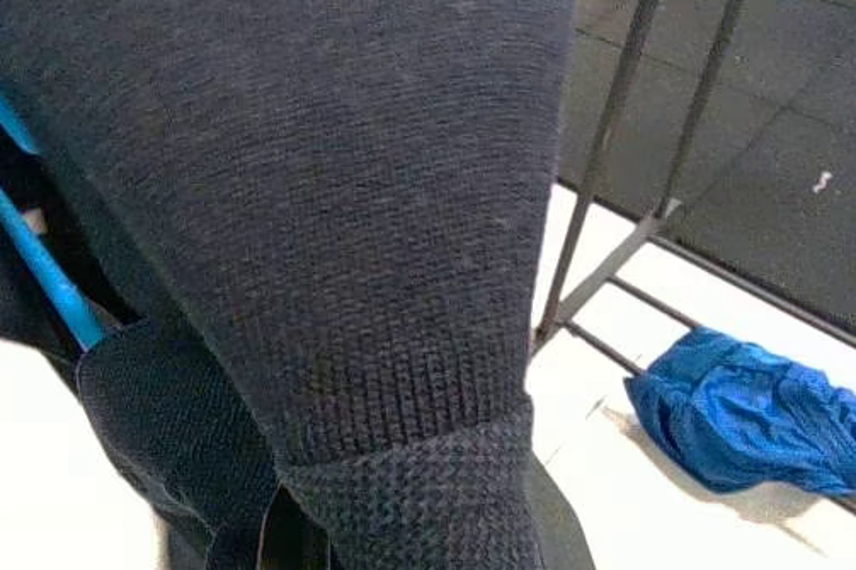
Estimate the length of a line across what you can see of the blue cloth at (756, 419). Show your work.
True size ≈ 16.4 cm
Edge pixels: (753, 484), (760, 348)
Size in pixels = √((760 - 753)² + (484 - 348)²) = 136 px
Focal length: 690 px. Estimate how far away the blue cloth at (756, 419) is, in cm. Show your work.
Distance from the camera = focal length × true size / size in pixels = 690 × 16.4 / 136 = 83.2 cm
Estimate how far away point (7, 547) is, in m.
0.94
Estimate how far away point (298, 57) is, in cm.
6.4
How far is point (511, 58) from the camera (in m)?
0.07
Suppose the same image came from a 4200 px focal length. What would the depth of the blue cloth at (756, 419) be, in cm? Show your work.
Distance from the camera = focal length × true size / size in pixels = 4200 × 16.4 / 136 = 506.5 cm
